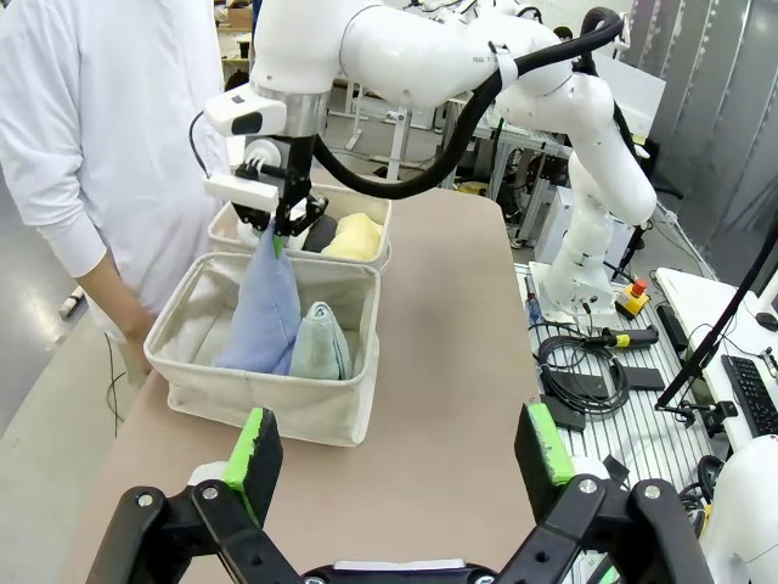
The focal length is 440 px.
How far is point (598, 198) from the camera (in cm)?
90.4
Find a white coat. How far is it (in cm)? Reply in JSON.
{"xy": [99, 135], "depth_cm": 51.2}
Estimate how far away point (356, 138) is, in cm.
368.2
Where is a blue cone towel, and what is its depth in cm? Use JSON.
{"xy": [264, 314], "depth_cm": 53.6}
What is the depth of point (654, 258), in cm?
293.2
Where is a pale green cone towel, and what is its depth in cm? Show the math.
Location: (322, 344)
Edge pixels: (320, 379), (324, 302)
Apparent span = √((324 − 320)² + (379 − 302)²) = 77 px
True span ≈ 9.0 cm
Distance from the camera = focal length × true span / apparent span = 440 × 9.0 / 77 = 51.4 cm
